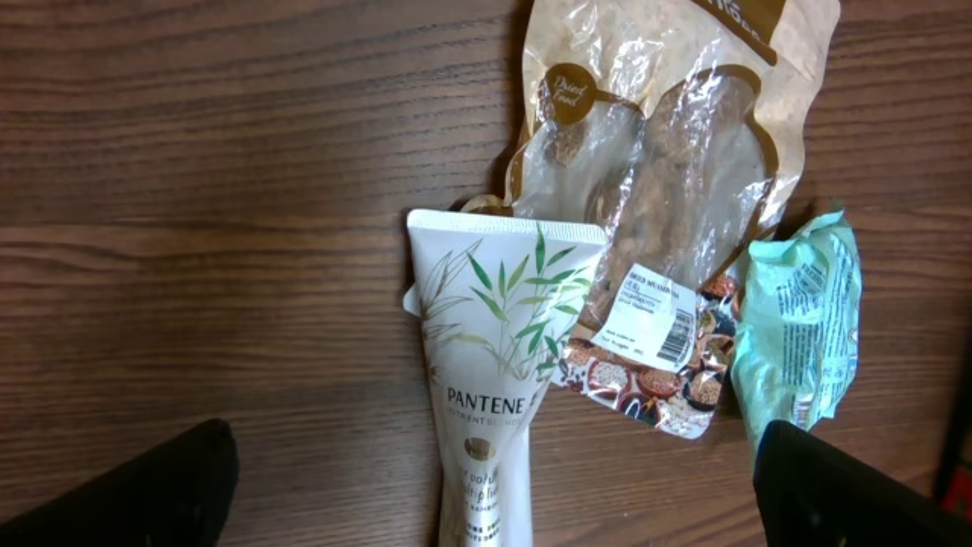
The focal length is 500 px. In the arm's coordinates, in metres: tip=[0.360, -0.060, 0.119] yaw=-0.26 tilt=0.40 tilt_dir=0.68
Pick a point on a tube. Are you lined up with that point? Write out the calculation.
Tube: pixel (504, 268)
Spot straight below the gripper: (421, 318)
Gap right in the picture ≈ 0.033 m
Gap up in the picture ≈ 0.021 m
Picture right, in the arm's axes = (cos(yaw), sin(yaw)) = (cos(-0.26), sin(-0.26)) = (0.966, -0.257)
Picture up, in the arm's axes = (-sin(yaw), cos(yaw)) = (0.257, 0.966)
Move = gap right · picture right + gap up · picture up = 0.033 · (0.966, -0.257) + 0.021 · (0.257, 0.966) = (0.037, 0.012) m
Goal = tip + move = (0.360, -0.060) + (0.037, 0.012) = (0.397, -0.048) m
Distance to move = √(0.037² + 0.012²) = 0.039 m
Lined up (within 0.02 m)? 0.039 ≥ 0.02, so no
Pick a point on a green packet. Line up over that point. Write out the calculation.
Green packet: pixel (795, 366)
Spot straight below the gripper: (421, 318)
Gap right in the picture ≈ 0.181 m
Gap up in the picture ≈ -0.031 m
Picture right, in the arm's axes = (cos(yaw), sin(yaw)) = (cos(-0.26), sin(-0.26)) = (0.966, -0.257)
Picture up, in the arm's axes = (-sin(yaw), cos(yaw)) = (0.257, 0.966)
Move = gap right · picture right + gap up · picture up = 0.181 · (0.966, -0.257) + (-0.031) · (0.257, 0.966) = (0.167, -0.076) m
Goal = tip + move = (0.360, -0.060) + (0.167, -0.076) = (0.527, -0.136) m
Distance to move = √(0.167² + (-0.076)²) = 0.183 m
Lined up already (within 0.02 m)? 0.183 ≥ 0.02, so no
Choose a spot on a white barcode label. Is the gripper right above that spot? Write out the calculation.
White barcode label: pixel (646, 333)
Spot straight below the gripper: (421, 318)
Gap right in the picture ≈ 0.098 m
Gap up in the picture ≈ -0.009 m
Picture right, in the arm's axes = (cos(yaw), sin(yaw)) = (cos(-0.26), sin(-0.26)) = (0.966, -0.257)
Picture up, in the arm's axes = (-sin(yaw), cos(yaw)) = (0.257, 0.966)
Move = gap right · picture right + gap up · picture up = 0.098 · (0.966, -0.257) + (-0.009) · (0.257, 0.966) = (0.092, -0.034) m
Goal = tip + move = (0.360, -0.060) + (0.092, -0.034) = (0.452, -0.094) m
Distance to move = √(0.092² + (-0.034)²) = 0.098 m
Lined up (within 0.02 m)? 0.098 ≥ 0.02, so no
